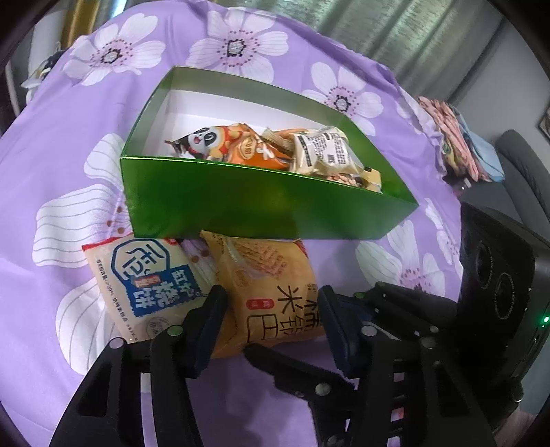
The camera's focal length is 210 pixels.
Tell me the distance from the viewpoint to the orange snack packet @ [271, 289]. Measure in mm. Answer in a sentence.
The estimated depth of the orange snack packet @ [271, 289] from the camera is 119 millimetres.
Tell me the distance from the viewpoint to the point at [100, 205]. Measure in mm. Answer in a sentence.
The estimated depth of the point at [100, 205] from the camera is 126 millimetres.
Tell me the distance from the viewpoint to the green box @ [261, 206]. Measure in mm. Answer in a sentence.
The estimated depth of the green box @ [261, 206] from the camera is 134 millimetres.
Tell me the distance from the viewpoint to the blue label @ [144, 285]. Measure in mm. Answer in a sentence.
The estimated depth of the blue label @ [144, 285] from the camera is 107 millimetres.
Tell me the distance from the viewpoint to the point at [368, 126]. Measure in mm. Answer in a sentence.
The estimated depth of the point at [368, 126] from the camera is 476 millimetres.
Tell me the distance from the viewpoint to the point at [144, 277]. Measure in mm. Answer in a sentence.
The estimated depth of the point at [144, 277] from the camera is 110 millimetres.
